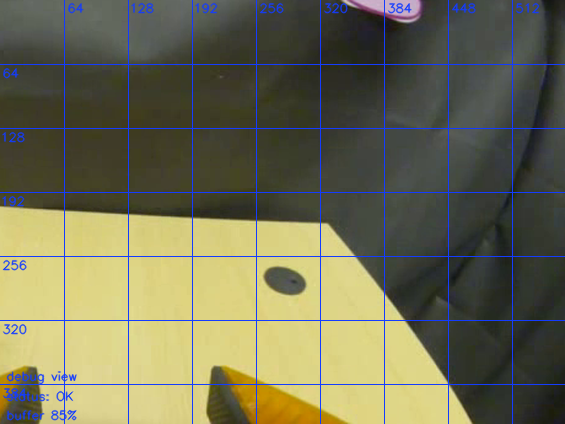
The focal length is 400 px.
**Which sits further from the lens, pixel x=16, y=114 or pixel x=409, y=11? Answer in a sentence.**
I think pixel x=409, y=11.

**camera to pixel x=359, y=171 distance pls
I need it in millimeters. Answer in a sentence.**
It's roughly 637 mm from the lens.

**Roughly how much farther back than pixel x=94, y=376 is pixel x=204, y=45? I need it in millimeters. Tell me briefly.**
Looks like 159 mm.

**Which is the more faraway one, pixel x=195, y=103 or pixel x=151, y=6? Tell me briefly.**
Probably pixel x=195, y=103.

